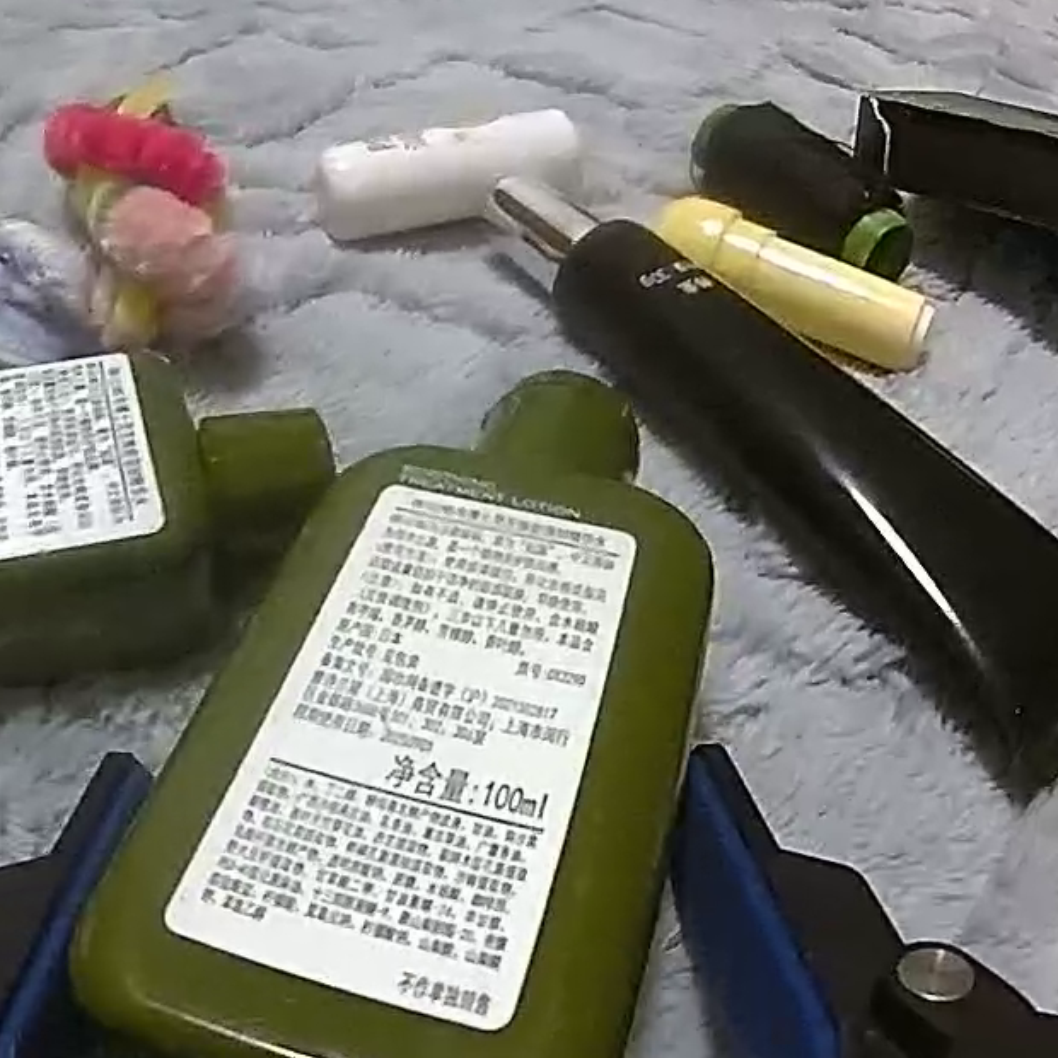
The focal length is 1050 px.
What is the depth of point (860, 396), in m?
0.15
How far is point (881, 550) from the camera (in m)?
0.14
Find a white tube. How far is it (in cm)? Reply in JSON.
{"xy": [444, 176], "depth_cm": 20.0}
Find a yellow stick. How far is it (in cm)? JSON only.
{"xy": [794, 279], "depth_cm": 18.7}
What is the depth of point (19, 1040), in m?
0.07
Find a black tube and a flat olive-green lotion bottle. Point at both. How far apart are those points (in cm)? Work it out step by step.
Black tube: at (845, 500), depth ≈ 14.5 cm
Flat olive-green lotion bottle: at (418, 756), depth ≈ 9.5 cm
Offset in the image plane ≈ 6.7 cm
Depth offset = 14.5 - 9.5 = 5.0 cm
Distance = √(offset in the image plane² + depth offset²) = √(6.7² + 5.0²) = 8.4 cm
